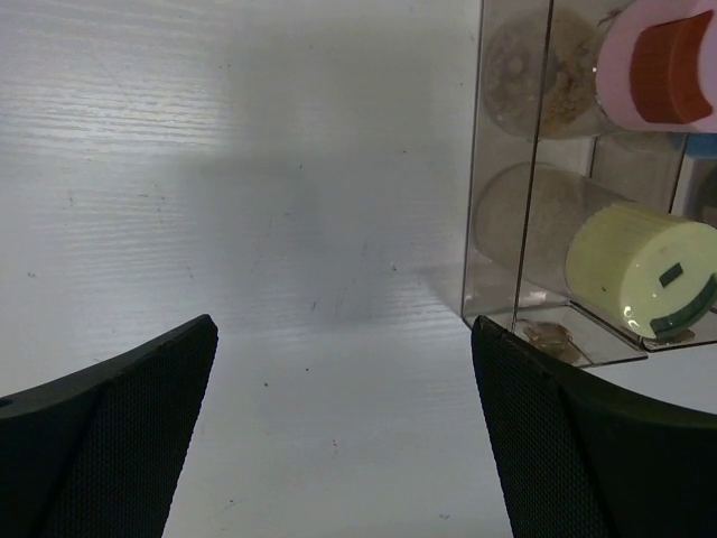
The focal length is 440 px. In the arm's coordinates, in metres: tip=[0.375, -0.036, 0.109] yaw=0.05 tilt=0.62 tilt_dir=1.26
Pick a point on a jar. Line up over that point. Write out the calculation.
Jar: at (639, 263)
Where the gripper would land: (305, 250)
Error right in the picture ~ 0.106 m
Error up in the picture ~ 0.017 m, after correcting for the viewing angle (in raw pixels, the point is below the landing spot)
Picture right, in the arm's axes = (cos(yaw), sin(yaw)) = (cos(0.05), sin(0.05)) = (0.999, 0.050)
Picture up, in the arm's axes = (-sin(yaw), cos(yaw)) = (-0.050, 0.999)
Move = error right * picture right + error up * picture up = 0.106 * (0.999, 0.050) + 0.017 * (-0.050, 0.999) = (0.105, 0.022) m
New position = tip + move = (0.375, -0.036) + (0.105, 0.022) = (0.480, -0.014) m
Length of the move = sqrt(0.105**2 + 0.022**2) = 0.107 m
Lined up to begin with (within 0.02 m)? 0.107 >= 0.02, so no
